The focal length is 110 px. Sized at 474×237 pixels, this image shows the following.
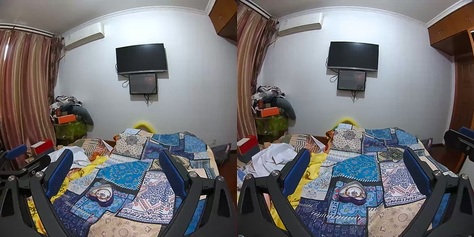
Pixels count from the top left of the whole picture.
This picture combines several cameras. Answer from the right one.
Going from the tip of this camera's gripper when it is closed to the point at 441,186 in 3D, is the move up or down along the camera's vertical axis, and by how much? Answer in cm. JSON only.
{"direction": "down", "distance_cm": 2.0}

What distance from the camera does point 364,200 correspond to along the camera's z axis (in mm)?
307

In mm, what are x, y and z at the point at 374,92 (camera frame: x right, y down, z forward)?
(279, -387, 1652)

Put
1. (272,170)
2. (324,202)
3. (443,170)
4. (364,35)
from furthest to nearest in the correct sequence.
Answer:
(364,35)
(272,170)
(443,170)
(324,202)

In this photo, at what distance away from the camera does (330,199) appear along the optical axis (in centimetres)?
32.2

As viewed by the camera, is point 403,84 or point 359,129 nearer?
point 359,129

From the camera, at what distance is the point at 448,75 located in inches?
62.38

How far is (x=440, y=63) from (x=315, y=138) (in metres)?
2.489

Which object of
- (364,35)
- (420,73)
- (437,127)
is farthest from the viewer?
(437,127)

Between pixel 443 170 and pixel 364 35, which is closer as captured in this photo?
pixel 443 170

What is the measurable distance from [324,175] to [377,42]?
72.59 inches

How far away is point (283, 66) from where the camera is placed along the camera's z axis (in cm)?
148.9

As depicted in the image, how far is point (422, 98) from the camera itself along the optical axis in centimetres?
168.6

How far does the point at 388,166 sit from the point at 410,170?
47.5cm

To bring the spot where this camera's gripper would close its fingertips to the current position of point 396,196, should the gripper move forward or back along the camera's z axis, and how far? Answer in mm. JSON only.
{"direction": "forward", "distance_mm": 170}

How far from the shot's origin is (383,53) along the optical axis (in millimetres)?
1507

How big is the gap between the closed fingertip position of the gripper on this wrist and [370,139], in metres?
0.799

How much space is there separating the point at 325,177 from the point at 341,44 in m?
1.664

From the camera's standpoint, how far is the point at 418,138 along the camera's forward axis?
6.111ft

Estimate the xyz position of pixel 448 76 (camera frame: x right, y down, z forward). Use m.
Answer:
(1.911, -0.854, 1.592)

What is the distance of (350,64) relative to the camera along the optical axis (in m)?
1.472

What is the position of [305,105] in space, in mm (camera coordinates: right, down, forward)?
(-800, -207, 1660)

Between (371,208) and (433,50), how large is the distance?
246.7cm

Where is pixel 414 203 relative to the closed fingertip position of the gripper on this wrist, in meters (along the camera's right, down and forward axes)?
(0.181, 0.234, 0.108)

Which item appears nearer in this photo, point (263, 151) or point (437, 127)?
point (263, 151)

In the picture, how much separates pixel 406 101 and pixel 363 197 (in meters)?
1.686

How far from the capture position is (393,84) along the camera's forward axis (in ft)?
5.333
